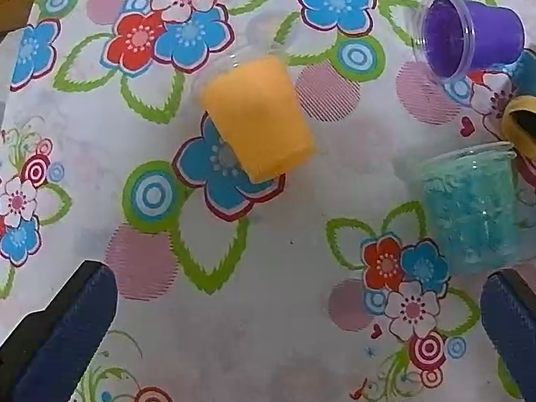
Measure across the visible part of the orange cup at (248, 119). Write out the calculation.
Actual size ≈ 6.0 cm
Endpoints: (222, 137), (294, 89)
Size in pixels = √((294 − 222)² + (137 − 89)²) = 87 px
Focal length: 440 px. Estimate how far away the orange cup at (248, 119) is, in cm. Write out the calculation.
Depth = focal length × actual size ÷ size in pixels = 440 × 6.0 ÷ 87 = 30.3 cm
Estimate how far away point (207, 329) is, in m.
0.29
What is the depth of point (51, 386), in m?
0.07
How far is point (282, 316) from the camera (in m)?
0.29
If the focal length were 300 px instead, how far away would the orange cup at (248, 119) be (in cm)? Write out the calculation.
Depth = focal length × actual size ÷ size in pixels = 300 × 6.0 ÷ 87 = 20.7 cm
